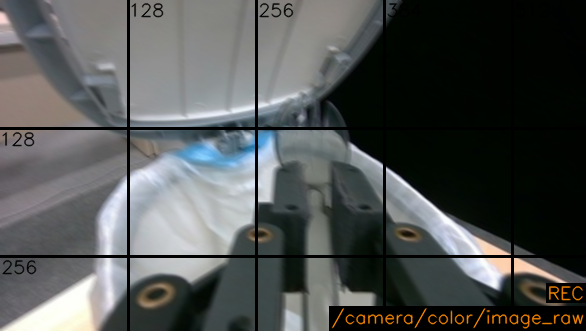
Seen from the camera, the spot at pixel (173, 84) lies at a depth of 18.6 centimeters.
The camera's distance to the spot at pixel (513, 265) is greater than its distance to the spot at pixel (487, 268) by 30.5 centimeters.
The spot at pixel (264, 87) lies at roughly 22.3 centimeters from the camera.
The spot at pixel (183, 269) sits 25.0 centimeters from the camera.
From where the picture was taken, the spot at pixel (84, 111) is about 16.6 centimeters away.
